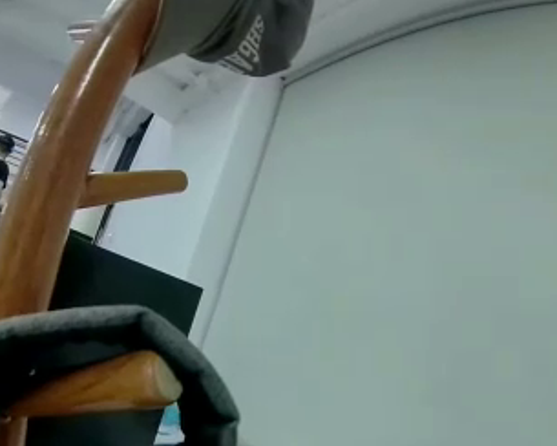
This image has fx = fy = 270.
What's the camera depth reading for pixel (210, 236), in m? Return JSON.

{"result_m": 1.4}

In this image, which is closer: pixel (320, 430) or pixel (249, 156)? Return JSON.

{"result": "pixel (320, 430)"}

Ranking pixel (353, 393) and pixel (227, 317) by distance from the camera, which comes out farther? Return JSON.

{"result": "pixel (227, 317)"}

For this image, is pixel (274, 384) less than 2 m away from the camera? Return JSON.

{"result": true}

